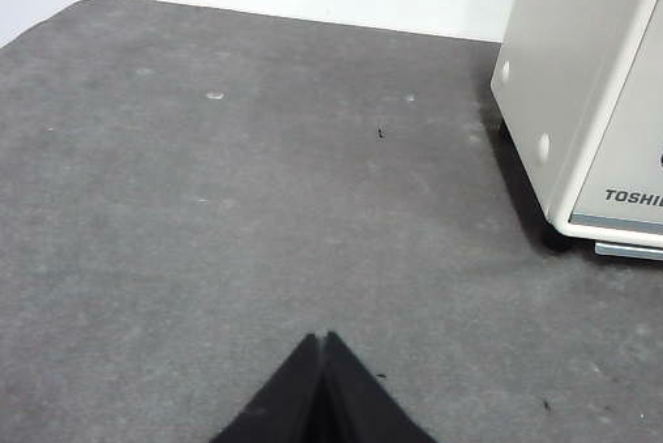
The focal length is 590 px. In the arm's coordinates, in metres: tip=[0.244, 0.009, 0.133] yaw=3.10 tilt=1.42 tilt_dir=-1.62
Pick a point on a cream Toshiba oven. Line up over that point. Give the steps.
Cream Toshiba oven: at (610, 84)
Going straight down, the gripper lands: below the picture
Error right in the picture ≈ 0.137 m
Error up in the picture ≈ 0.188 m
Picture right, in the arm's axes = (cos(yaw), sin(yaw)) = (cos(3.10), sin(3.10)) = (-0.999, 0.042)
Picture up, in the arm's axes = (-sin(yaw), cos(yaw)) = (-0.042, -0.999)
Move = error right × picture right + error up × picture up = 0.137 × (-0.999, 0.042) + 0.188 × (-0.042, -0.999) = (-0.145, -0.182) m
Goal = tip + move = (0.244, 0.009) + (-0.145, -0.182) = (0.099, -0.173) m
Length of the move = √((-0.145)² + (-0.182)²) = 0.233 m
Already lined up (within 0.02 m)? 0.233 ≥ 0.02, so no
